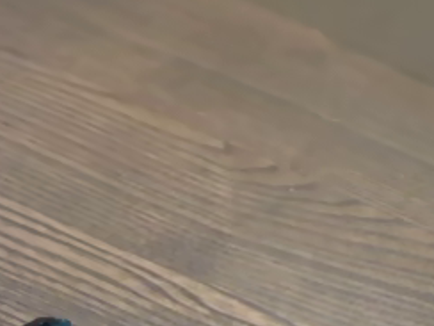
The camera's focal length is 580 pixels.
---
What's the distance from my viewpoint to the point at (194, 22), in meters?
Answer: about 0.536 meters
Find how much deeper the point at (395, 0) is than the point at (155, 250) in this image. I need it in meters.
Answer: about 0.226 meters
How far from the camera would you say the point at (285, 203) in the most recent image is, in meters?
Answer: about 0.376 meters
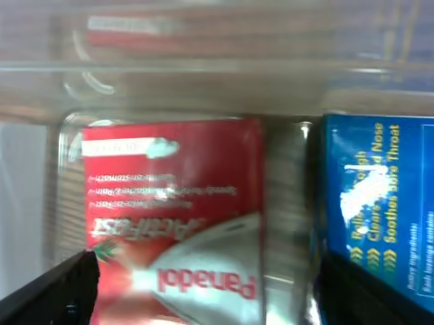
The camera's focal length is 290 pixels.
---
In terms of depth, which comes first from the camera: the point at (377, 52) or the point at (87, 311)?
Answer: the point at (87, 311)
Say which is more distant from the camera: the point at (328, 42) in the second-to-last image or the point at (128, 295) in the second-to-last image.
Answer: the point at (328, 42) in the second-to-last image
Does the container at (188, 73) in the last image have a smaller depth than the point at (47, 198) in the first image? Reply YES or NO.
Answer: YES
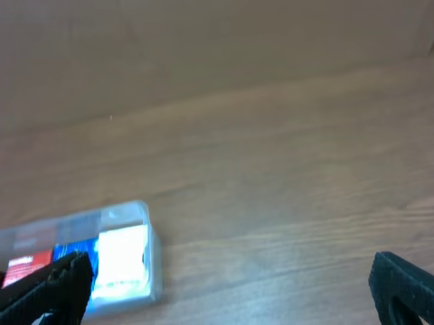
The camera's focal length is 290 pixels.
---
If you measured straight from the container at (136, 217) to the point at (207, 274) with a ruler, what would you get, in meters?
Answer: about 0.143 meters
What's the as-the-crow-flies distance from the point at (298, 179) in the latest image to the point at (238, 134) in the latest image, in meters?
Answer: about 0.166 meters
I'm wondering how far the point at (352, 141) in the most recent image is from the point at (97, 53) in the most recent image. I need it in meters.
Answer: about 0.543 meters
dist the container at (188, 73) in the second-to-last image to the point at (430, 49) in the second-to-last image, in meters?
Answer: about 0.104 meters
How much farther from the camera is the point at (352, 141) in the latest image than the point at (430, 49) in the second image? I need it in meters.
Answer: 0.440 meters
